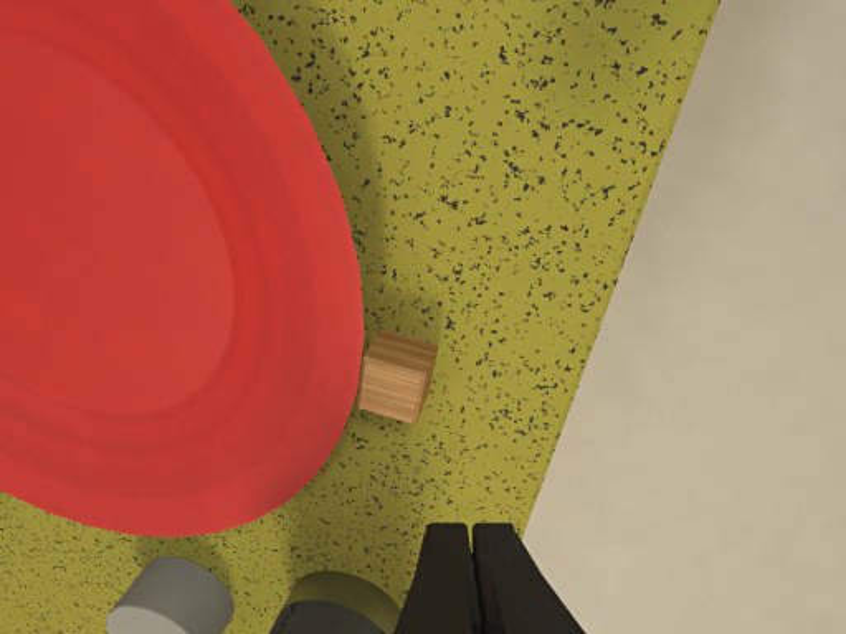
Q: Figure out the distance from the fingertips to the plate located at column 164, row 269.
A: About 14.4 cm from the plate located at column 164, row 269.
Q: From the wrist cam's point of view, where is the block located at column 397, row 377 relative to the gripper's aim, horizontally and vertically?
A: I'd say 1.6 cm to the left and 1.0 cm up.
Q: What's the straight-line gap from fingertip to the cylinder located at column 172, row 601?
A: Roughly 20.7 cm.
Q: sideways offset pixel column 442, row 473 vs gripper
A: Roughly 0.1 cm to the left for pixel column 442, row 473.
